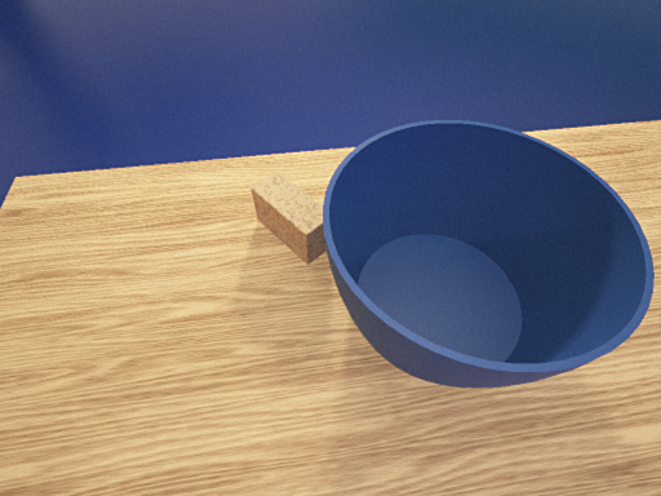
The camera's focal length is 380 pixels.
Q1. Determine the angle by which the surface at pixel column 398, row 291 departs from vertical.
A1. 90 deg

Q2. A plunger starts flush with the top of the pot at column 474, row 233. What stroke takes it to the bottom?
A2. 95 millimetres

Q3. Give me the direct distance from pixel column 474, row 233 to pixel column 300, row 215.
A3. 144 millimetres

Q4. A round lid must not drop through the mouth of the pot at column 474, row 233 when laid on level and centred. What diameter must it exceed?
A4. 168 millimetres

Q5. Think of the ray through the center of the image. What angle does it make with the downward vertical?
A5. 36 deg

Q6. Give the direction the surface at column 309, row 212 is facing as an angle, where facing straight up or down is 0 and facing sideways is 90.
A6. 0 deg

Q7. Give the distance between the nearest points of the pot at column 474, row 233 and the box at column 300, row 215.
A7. 16 millimetres

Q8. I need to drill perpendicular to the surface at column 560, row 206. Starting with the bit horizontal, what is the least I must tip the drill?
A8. 10 deg

